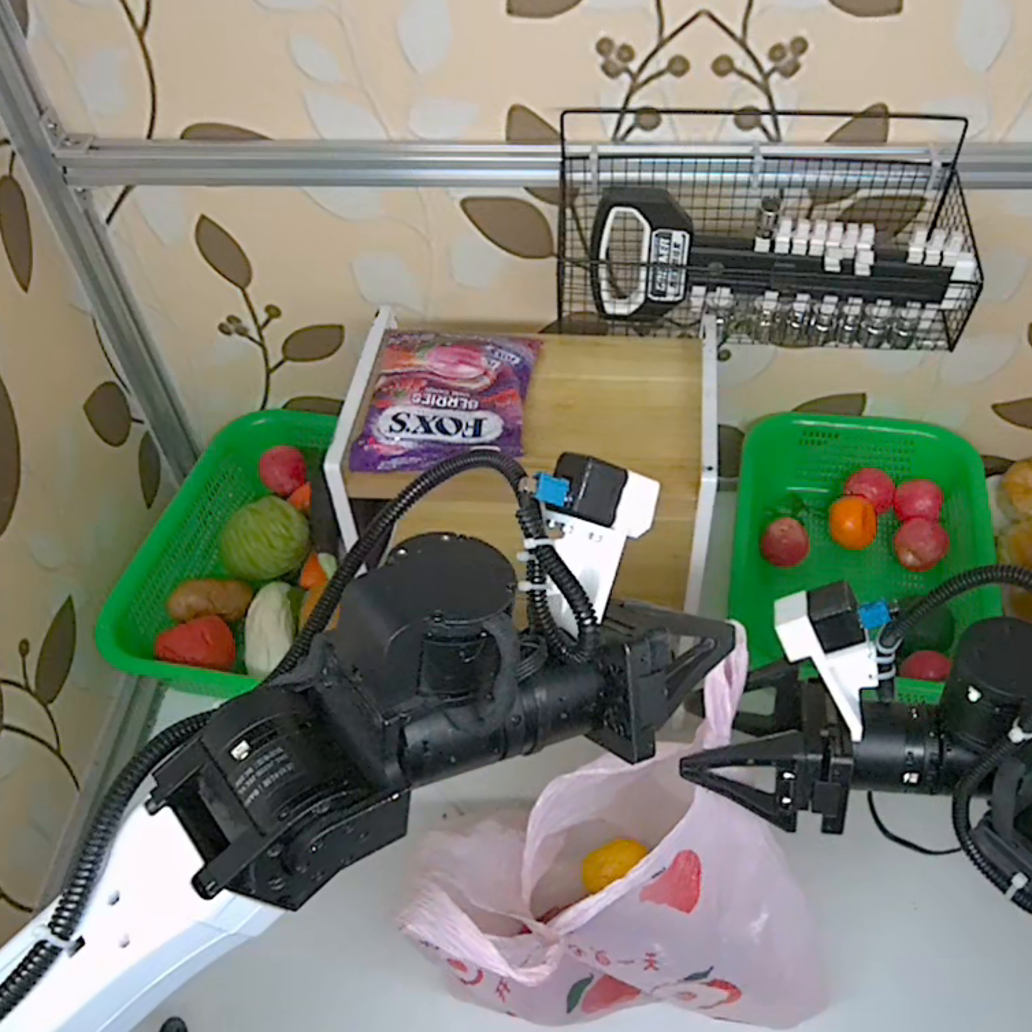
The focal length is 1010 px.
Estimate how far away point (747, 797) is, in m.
0.618
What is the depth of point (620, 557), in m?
0.496
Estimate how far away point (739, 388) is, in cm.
114.8
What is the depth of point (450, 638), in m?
0.405
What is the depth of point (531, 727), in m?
0.476
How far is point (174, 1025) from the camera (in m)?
0.757
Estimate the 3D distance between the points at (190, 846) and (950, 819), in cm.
41.0
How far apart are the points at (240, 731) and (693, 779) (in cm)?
29.2
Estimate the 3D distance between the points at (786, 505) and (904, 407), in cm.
18.1
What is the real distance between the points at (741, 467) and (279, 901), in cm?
79.3
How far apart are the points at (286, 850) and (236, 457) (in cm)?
86.4
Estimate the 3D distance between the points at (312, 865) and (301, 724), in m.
0.059
